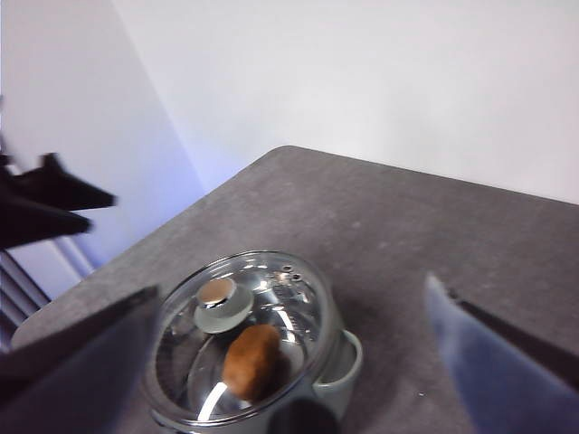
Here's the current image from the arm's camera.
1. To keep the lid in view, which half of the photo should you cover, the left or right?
right
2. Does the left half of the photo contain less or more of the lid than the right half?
more
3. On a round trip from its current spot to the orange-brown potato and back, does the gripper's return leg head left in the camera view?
no
